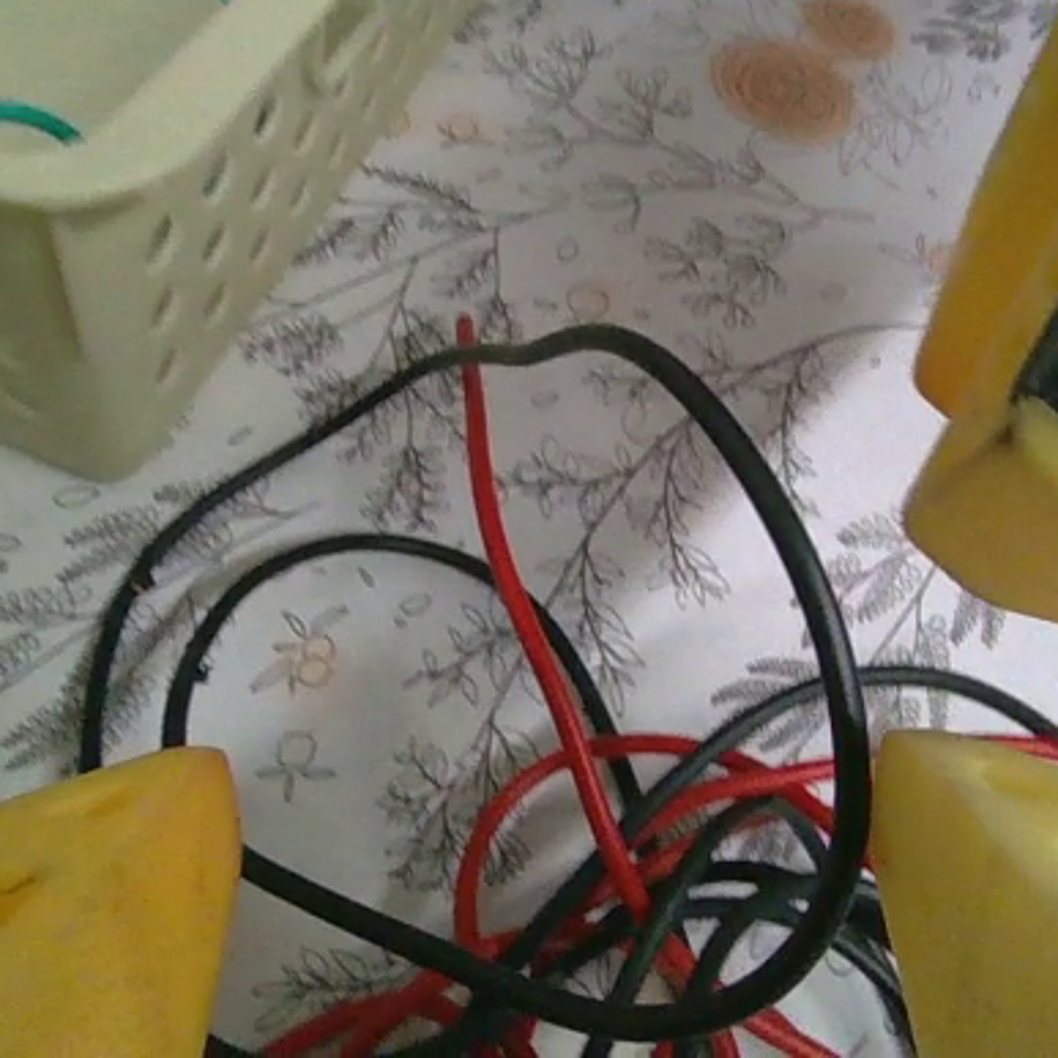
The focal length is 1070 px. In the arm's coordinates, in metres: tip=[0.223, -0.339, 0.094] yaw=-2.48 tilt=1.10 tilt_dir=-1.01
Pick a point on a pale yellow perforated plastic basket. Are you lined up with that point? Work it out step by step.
Pale yellow perforated plastic basket: pixel (198, 263)
Going straight down, the gripper lands at: (452, 940)
Offset right in the picture ≈ -0.048 m
Offset up in the picture ≈ 0.085 m
Picture right, in the arm's axes = (cos(yaw), sin(yaw)) = (cos(-2.48), sin(-2.48)) = (-0.789, -0.614)
Picture up, in the arm's axes = (-sin(yaw), cos(yaw)) = (0.614, -0.789)
Move = offset right * picture right + offset up * picture up = -0.048 * (-0.789, -0.614) + 0.085 * (0.614, -0.789) = (0.090, -0.038) m
New position = tip + move = (0.223, -0.339) + (0.090, -0.038) = (0.313, -0.377) m
Length of the move = sqrt(0.090^2 + (-0.038)^2) = 0.098 m
Lined up (within 0.02 m)? 0.098 >= 0.02, so no
